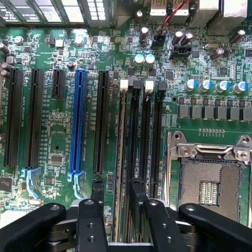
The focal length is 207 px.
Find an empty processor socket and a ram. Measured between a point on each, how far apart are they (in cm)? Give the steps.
Empty processor socket: at (210, 183), depth: about 17.6 cm
Ram: at (119, 157), depth: about 18.2 cm
Difference across the image: about 8.1 cm
Depth difference = 18.2 - 17.6 = 0.6 cm
Distance = sqrt(difference across the image^2 + depth difference^2) = sqrt(8.1^2 + 0.6^2) = 8.1 cm
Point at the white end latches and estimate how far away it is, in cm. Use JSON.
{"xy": [123, 84], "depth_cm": 16.8}
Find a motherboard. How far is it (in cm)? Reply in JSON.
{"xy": [53, 146], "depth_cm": 19.1}
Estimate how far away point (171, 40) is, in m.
0.184
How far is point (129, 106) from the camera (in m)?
0.184
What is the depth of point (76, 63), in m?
0.192
